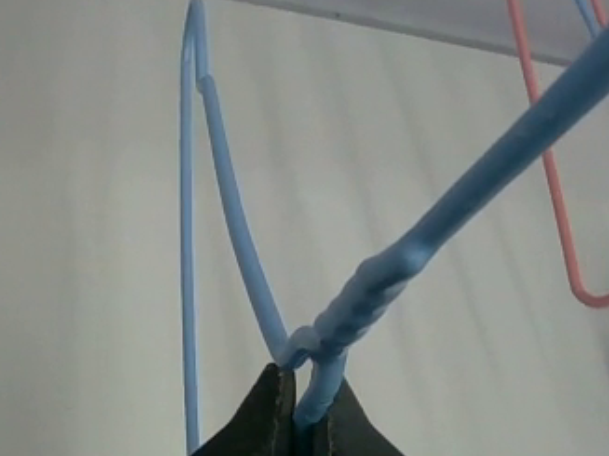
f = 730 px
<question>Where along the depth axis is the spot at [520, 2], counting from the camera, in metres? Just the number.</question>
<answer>0.833</answer>
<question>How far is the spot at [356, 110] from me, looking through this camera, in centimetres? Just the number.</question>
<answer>69.4</answer>
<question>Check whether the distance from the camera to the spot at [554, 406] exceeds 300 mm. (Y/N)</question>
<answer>Y</answer>
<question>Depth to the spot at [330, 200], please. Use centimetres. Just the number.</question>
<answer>62.1</answer>
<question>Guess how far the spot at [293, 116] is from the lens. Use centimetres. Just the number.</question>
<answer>65.9</answer>
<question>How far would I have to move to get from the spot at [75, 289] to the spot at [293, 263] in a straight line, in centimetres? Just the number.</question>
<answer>16.8</answer>
